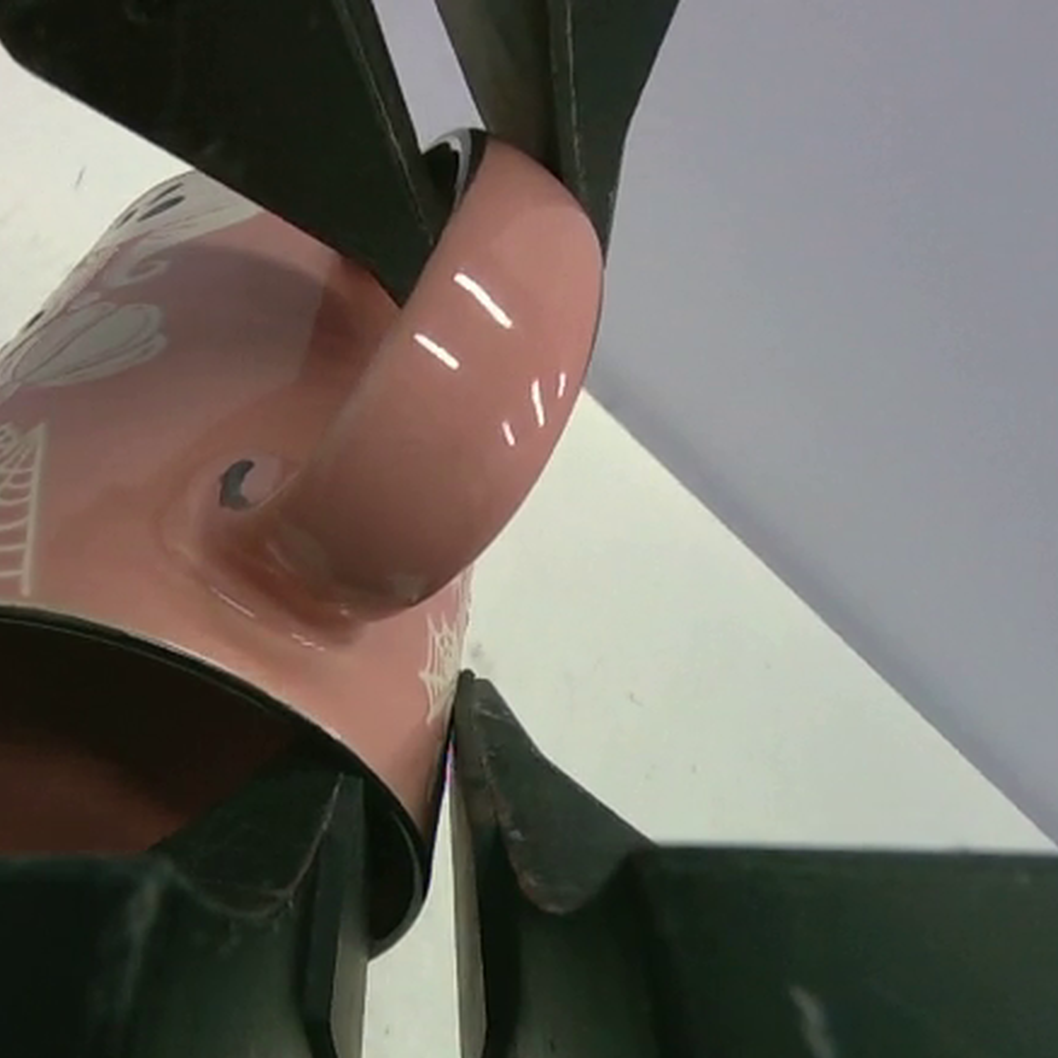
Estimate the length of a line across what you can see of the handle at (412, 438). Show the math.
Real size ≈ 5.0 cm
Edges: (295, 590), (586, 214)
Size in pixels = sqrt((586 - 295)^2 + (590 - 214)^2) = 475 px
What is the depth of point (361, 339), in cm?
11.6
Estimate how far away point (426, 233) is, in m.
0.096
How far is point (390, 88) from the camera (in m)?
0.081
